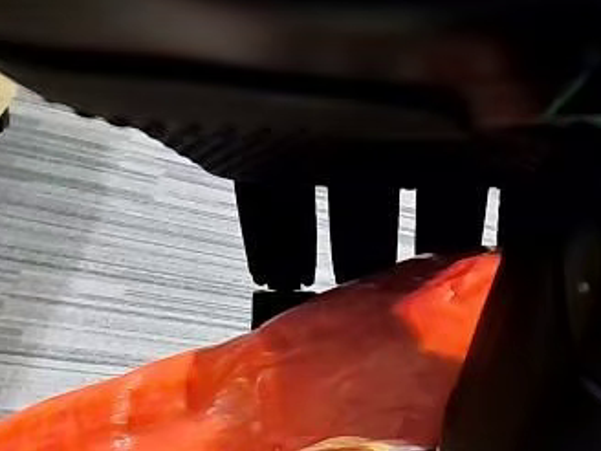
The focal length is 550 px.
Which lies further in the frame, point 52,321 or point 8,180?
point 8,180

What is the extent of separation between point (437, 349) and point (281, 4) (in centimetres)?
6.0

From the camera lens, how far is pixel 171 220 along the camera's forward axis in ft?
3.765

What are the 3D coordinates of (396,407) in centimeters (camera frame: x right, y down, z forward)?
(1.6, 3.1, 9.1)

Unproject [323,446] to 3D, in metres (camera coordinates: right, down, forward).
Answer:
(0.003, 0.039, 0.096)

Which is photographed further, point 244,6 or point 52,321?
point 52,321

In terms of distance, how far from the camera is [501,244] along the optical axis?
74 millimetres

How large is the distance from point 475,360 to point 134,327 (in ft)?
3.017

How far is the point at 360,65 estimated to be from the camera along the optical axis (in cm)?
5.2

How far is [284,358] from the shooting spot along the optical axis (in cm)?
10.0

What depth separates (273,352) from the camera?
0.332 ft

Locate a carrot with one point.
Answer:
[171,424]

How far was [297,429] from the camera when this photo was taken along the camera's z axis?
9.5 cm

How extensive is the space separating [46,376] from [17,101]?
2.286 ft

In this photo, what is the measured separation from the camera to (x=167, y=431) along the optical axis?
0.333 ft

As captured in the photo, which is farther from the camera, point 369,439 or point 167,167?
point 167,167

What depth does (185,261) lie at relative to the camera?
3.512ft

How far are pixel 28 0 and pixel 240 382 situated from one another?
0.064 metres
